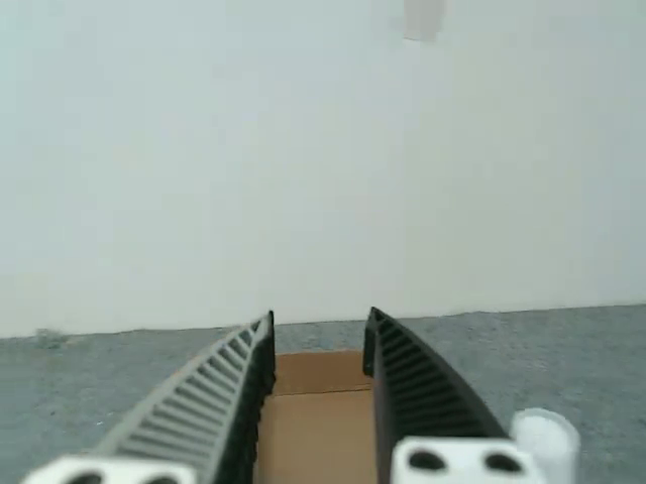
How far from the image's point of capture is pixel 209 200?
1.638ft

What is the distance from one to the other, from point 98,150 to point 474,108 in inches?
15.88

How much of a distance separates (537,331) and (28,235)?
0.61m

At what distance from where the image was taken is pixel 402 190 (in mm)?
539

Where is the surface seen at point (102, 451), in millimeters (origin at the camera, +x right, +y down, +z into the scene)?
(-36, 35, 76)

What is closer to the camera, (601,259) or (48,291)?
(48,291)

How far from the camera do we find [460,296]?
0.62 m

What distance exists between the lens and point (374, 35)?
46.3cm

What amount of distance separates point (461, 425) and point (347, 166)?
1.471 ft

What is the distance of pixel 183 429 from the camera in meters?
0.08

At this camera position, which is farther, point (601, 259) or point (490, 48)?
point (601, 259)

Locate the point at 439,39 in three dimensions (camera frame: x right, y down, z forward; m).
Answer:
(0.123, -0.212, 0.475)

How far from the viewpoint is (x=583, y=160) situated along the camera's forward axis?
1.857 ft

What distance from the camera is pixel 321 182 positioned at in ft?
1.69

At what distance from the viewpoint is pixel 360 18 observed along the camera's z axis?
0.45m

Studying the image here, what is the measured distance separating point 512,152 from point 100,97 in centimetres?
45.2

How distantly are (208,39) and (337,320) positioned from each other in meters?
0.36

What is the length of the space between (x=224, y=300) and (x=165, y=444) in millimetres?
482

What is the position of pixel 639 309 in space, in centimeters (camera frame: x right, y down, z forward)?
(46.2, 9.5, 66.3)

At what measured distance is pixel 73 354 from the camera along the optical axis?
492 millimetres
